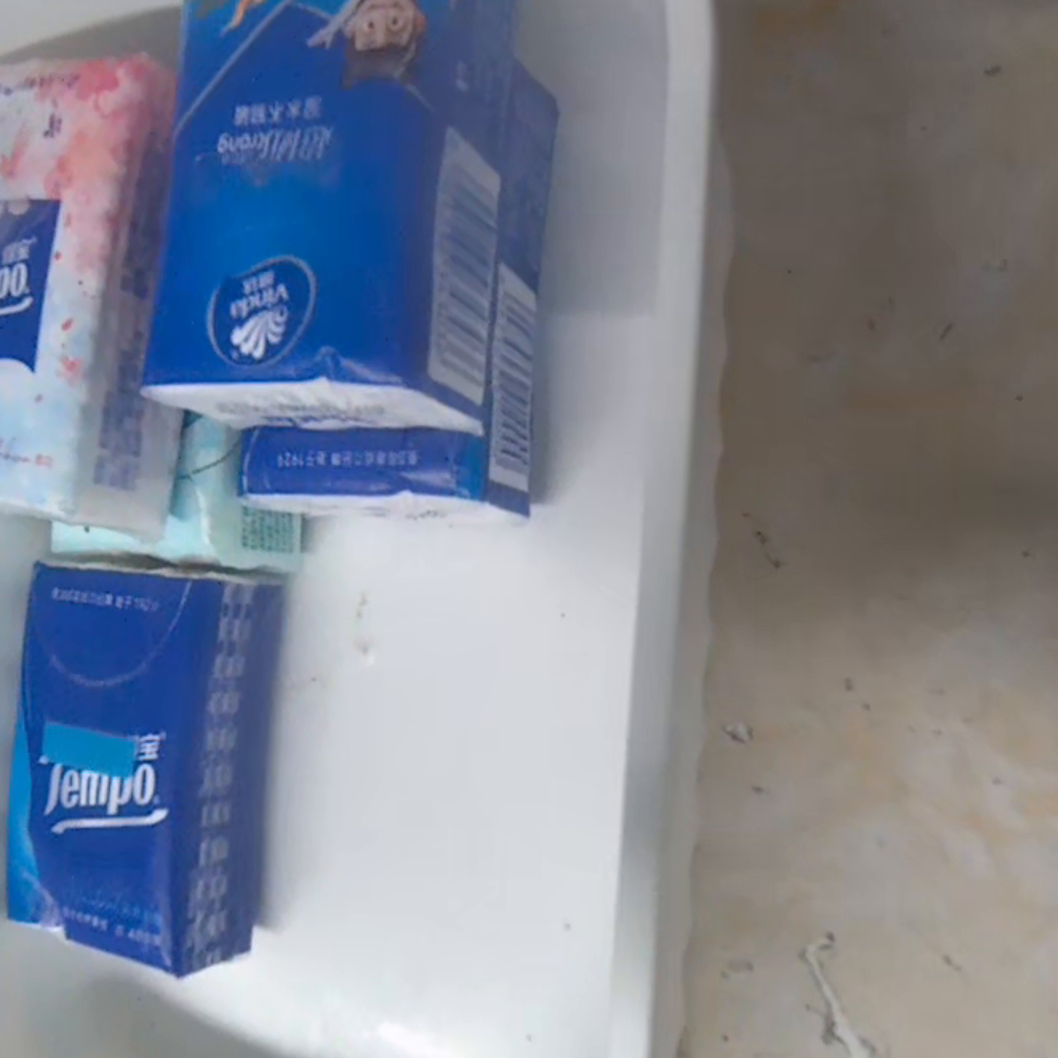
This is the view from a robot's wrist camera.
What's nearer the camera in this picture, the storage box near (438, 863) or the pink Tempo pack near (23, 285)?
the pink Tempo pack
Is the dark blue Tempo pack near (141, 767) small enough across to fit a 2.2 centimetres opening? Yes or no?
no
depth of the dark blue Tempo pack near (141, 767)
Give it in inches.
8.3 inches
